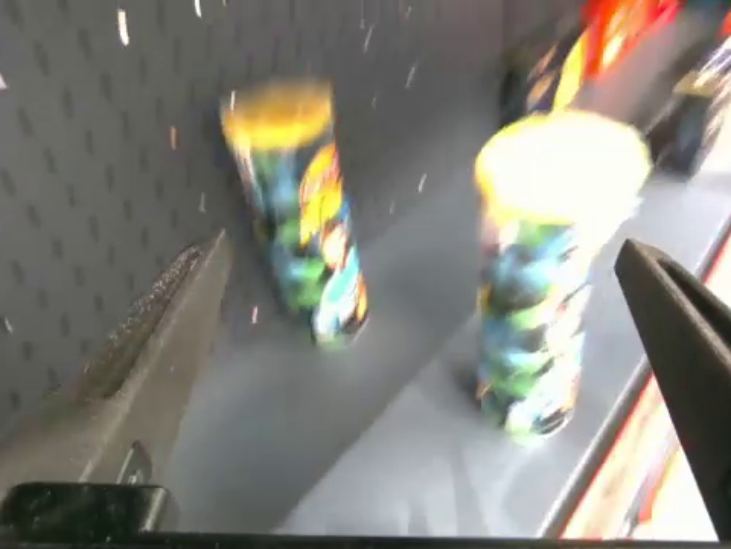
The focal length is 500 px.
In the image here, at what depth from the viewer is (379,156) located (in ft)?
1.685

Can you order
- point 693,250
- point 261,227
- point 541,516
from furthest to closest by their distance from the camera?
point 693,250 > point 261,227 > point 541,516

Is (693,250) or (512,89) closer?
(693,250)

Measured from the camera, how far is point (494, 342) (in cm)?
30.5

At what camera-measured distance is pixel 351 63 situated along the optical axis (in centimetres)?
44.5

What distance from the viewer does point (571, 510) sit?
31.3 cm

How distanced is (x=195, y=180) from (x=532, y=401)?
0.284 m

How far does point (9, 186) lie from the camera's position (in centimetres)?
28.7

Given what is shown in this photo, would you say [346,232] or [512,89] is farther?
[512,89]

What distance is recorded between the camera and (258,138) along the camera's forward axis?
0.323m

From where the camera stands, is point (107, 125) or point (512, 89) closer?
point (107, 125)

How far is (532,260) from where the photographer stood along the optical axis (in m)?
0.242

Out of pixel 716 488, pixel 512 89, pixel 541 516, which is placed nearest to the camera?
pixel 716 488

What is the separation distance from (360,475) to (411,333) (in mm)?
140

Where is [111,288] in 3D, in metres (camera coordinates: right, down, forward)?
(-0.176, 0.010, 0.350)

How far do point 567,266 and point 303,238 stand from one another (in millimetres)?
192

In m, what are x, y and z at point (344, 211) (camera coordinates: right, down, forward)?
(-0.015, -0.049, 0.389)

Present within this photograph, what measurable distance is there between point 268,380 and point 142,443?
1.135 ft

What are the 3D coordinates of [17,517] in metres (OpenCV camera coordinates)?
(-0.043, 0.030, 0.063)

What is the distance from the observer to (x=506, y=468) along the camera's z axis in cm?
33.8

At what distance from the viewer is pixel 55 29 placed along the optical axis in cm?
27.8

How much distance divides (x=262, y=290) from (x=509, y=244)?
0.879 ft

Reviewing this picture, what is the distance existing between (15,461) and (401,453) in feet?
1.023
